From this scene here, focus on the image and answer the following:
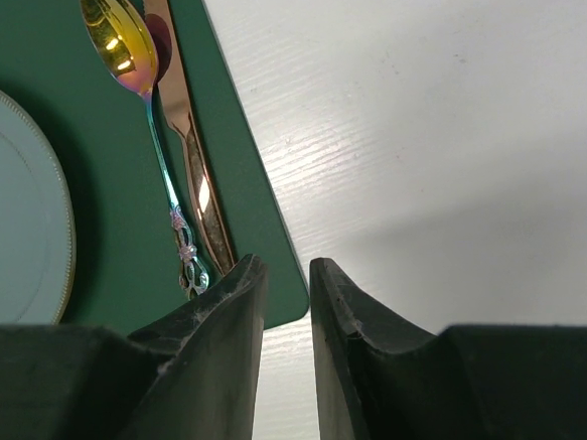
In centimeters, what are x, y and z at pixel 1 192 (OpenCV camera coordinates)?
(-21.1, -2.0, 28.2)

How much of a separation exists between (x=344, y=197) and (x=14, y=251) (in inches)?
9.50

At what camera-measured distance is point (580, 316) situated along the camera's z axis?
0.207m

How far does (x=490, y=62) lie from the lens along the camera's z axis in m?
0.204

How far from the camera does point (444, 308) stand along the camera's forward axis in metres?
0.224

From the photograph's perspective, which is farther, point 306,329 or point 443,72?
point 306,329

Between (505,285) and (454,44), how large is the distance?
0.133 m

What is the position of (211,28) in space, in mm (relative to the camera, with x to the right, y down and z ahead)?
(-50, -116, 237)

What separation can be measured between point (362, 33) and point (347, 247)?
0.121 metres

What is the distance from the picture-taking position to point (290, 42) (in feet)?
0.749

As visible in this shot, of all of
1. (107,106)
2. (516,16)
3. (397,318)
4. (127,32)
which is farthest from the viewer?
(107,106)

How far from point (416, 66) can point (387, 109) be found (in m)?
0.027

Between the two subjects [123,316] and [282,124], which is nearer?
[282,124]

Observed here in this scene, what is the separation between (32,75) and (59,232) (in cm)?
11.3

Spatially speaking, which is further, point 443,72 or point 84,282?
point 84,282

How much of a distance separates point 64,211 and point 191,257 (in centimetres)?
9.1

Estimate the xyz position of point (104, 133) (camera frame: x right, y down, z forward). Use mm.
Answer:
(-127, -58, 263)

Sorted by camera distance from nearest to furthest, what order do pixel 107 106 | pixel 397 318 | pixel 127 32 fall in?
pixel 397 318 → pixel 127 32 → pixel 107 106

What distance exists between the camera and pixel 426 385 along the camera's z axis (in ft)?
0.112

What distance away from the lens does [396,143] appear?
0.220m

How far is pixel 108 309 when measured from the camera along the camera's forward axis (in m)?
0.278

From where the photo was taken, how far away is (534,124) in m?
0.203

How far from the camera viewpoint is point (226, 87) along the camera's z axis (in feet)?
0.785
